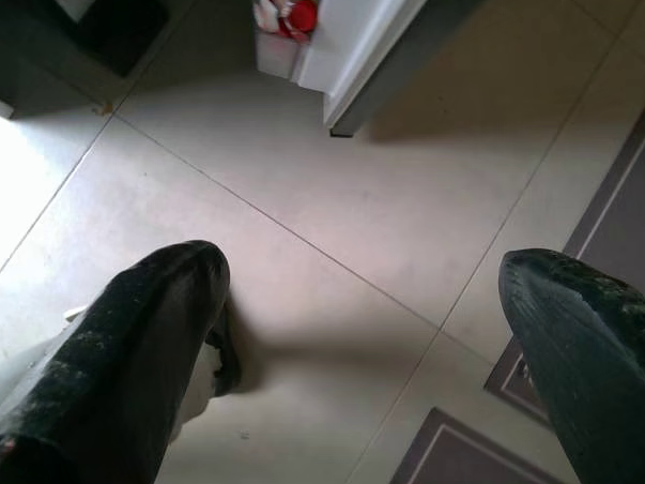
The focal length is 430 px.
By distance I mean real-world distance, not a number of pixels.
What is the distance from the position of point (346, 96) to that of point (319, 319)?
0.327m

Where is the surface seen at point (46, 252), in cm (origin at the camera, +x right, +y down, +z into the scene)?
(-38.4, 1.4, 59.4)

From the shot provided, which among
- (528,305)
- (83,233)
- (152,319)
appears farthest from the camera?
(83,233)

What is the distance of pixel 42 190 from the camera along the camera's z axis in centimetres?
59.1

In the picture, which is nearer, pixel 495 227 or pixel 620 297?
pixel 620 297

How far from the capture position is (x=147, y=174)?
61.5 centimetres

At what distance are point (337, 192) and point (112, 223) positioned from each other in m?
0.327

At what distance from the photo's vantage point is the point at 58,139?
1.945 feet

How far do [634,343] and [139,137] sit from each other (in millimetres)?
650

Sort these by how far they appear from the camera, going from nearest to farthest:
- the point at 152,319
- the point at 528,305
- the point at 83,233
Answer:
the point at 152,319 < the point at 528,305 < the point at 83,233

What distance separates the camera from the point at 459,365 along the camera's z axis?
684 mm

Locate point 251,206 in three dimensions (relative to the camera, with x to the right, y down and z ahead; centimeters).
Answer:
(-10.5, -5.3, 63.8)

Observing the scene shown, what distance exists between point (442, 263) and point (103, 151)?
0.531m

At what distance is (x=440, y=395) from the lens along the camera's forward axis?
2.267ft

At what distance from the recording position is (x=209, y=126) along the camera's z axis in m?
0.627

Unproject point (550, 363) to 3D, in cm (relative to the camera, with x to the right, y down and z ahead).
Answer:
(4.3, 2.3, 8.2)

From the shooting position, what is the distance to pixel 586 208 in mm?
712

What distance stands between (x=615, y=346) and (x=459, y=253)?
64.8 cm

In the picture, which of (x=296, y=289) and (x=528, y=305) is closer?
(x=528, y=305)

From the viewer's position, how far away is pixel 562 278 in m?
0.079

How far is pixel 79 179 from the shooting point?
599 millimetres

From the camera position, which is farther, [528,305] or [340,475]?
[340,475]

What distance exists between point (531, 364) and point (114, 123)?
2.123 ft
